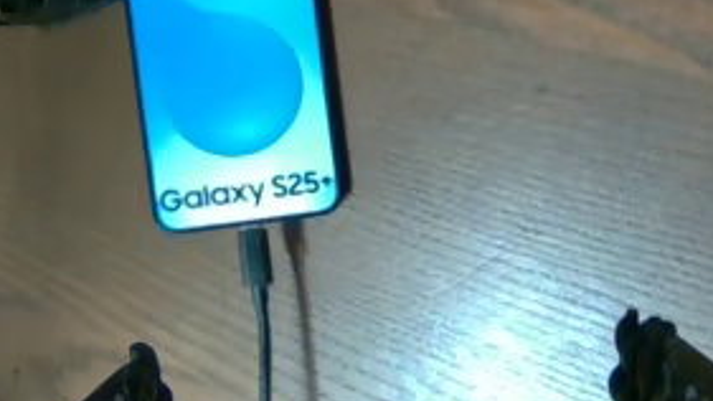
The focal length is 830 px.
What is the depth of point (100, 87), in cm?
38.4
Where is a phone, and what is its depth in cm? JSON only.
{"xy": [232, 16], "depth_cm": 31.8}
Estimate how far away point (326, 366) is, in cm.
34.2
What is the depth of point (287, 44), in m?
0.317
